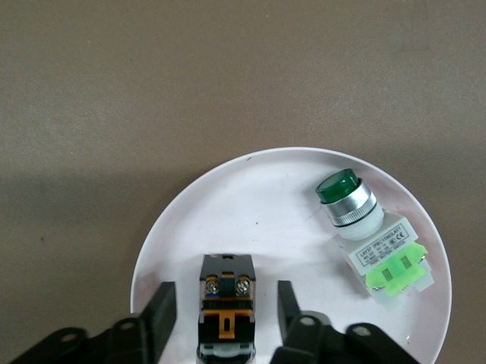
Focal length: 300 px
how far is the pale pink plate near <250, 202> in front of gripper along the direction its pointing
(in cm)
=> About 1.6 centimeters
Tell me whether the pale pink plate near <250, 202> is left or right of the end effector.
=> Right
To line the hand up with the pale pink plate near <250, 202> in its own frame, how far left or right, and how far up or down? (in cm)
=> 1.4 centimeters to the right, 5.1 centimeters up
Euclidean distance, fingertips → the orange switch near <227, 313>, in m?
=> About 0.015 meters
